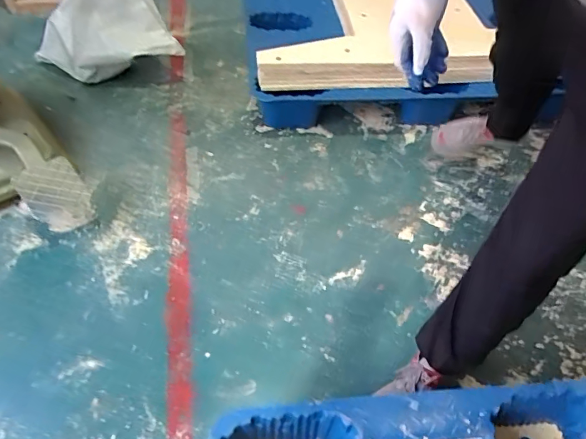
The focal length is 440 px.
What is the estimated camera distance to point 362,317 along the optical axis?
1013 millimetres

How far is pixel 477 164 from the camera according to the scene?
137.8 centimetres

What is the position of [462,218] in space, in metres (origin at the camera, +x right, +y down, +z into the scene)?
(0.483, 0.001, 1.224)

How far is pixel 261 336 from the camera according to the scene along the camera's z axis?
97.3cm

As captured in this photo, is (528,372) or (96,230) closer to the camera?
(528,372)

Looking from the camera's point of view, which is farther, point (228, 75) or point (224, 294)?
point (228, 75)

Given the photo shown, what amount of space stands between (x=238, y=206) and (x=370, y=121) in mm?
568

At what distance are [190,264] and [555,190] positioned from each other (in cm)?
83.2

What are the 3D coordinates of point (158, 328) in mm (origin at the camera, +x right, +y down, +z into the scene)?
(-297, 245, 973)

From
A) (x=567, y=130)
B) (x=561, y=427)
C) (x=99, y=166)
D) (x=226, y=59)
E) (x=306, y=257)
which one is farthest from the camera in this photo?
(x=226, y=59)

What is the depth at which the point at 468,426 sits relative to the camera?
0.700 m

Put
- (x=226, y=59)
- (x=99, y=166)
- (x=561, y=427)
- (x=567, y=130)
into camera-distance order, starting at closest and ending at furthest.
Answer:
(x=567, y=130), (x=561, y=427), (x=99, y=166), (x=226, y=59)

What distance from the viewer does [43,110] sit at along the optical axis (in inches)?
56.35

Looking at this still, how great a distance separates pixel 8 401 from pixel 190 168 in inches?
29.02

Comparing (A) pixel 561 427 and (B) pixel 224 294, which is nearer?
(A) pixel 561 427

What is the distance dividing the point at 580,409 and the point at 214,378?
0.718m

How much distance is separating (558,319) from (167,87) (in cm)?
140.6

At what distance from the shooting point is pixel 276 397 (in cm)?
87.7

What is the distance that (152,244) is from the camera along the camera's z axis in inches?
44.89

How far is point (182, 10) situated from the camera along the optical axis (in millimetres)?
1903

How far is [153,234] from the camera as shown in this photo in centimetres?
116.1

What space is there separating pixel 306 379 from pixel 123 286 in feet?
1.602

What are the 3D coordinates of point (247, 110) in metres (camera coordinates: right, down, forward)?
(-0.147, -0.355, 1.522)
